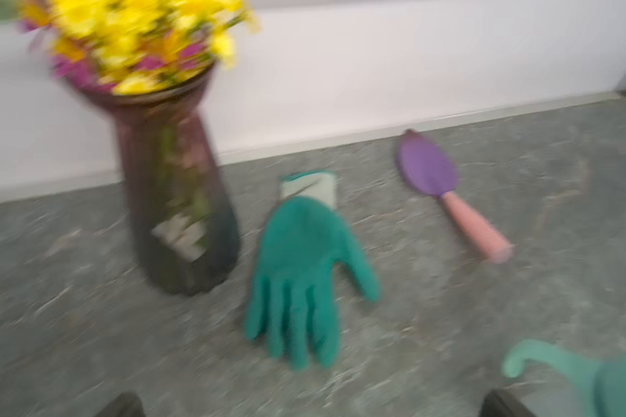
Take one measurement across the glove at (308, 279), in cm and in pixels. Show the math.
Actual span ≈ 13.5 cm
Opposite edges: (266, 339), (346, 226)
Span in pixels = √((346 - 266)² + (339 - 226)²) = 138 px
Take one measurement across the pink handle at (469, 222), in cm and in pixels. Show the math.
Actual span ≈ 10.0 cm
Opposite edges: (442, 195), (507, 259)
Span in pixels = √((507 - 442)² + (259 - 195)²) = 91 px
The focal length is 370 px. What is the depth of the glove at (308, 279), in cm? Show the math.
Distance from the camera = focal length · actual span / span in pixels = 370 · 13.5 / 138 = 36.2 cm
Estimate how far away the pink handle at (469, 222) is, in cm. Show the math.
Distance from the camera = focal length · actual span / span in pixels = 370 · 10.0 / 91 = 40.7 cm
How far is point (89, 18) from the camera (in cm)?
18.8
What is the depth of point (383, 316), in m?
0.365
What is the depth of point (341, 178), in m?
0.477
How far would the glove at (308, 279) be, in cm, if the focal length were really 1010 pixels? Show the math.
Distance from the camera = focal length · actual span / span in pixels = 1010 · 13.5 / 138 = 98.8 cm
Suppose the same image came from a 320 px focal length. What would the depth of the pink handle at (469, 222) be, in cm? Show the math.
Distance from the camera = focal length · actual span / span in pixels = 320 · 10.0 / 91 = 35.2 cm
